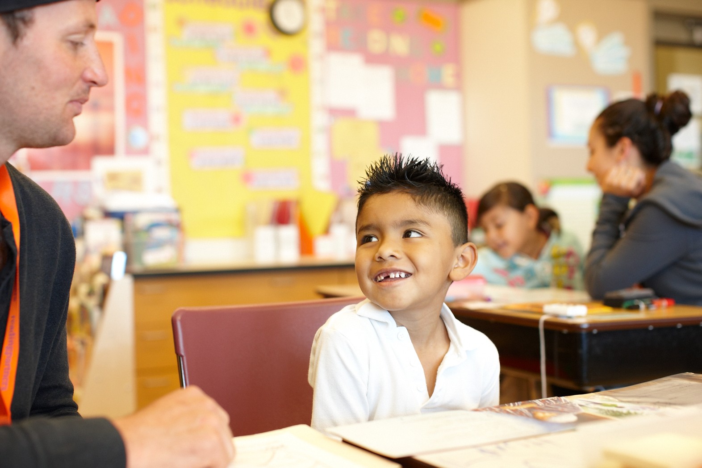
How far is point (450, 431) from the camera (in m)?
0.759
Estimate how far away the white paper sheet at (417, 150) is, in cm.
426.6
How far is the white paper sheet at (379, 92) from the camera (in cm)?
415.2
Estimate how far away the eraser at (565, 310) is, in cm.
163.5
